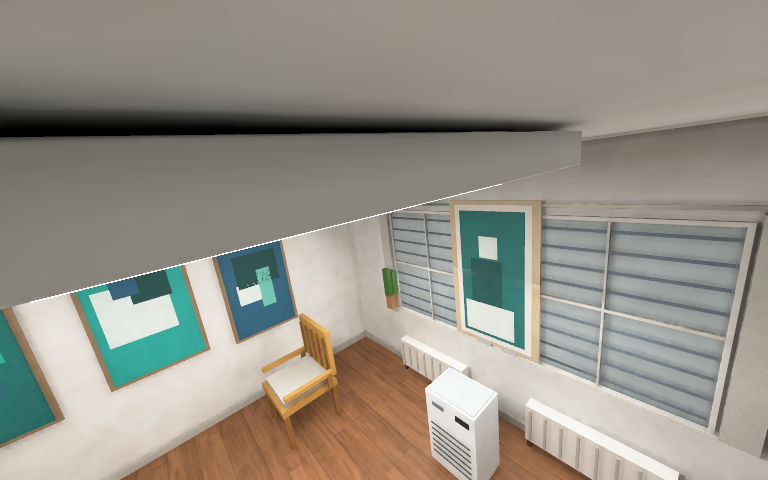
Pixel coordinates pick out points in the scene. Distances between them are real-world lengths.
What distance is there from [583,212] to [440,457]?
2.699 metres

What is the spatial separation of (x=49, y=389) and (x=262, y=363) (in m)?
2.034

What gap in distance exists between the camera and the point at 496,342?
3.035 meters

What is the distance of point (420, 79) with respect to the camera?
0.412ft

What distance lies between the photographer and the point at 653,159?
183.0cm

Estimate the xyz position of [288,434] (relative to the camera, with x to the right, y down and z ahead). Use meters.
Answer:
(-1.076, 2.191, 3.138)

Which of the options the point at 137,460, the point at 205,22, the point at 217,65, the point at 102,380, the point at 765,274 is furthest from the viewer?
the point at 137,460

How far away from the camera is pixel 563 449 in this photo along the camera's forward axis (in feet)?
8.556

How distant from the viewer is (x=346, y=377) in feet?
13.910

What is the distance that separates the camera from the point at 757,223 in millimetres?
1581

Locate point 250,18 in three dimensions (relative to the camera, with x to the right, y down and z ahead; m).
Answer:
(-0.031, -0.051, 0.065)

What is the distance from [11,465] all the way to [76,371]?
2.916 feet

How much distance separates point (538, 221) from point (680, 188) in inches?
33.69

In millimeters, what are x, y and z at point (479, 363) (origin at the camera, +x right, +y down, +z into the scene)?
(1158, 1498, 3378)

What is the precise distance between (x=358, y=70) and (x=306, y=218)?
0.095 metres

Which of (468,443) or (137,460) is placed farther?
(137,460)

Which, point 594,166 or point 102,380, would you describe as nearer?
point 594,166

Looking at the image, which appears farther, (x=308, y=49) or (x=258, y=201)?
(x=258, y=201)

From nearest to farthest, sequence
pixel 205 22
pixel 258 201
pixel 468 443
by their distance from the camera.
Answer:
pixel 205 22 → pixel 258 201 → pixel 468 443

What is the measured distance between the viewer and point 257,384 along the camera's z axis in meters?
4.048

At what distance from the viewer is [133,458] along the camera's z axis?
319.8 centimetres

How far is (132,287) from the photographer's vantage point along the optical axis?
2.979 meters

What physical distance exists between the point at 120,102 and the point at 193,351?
423.1 centimetres
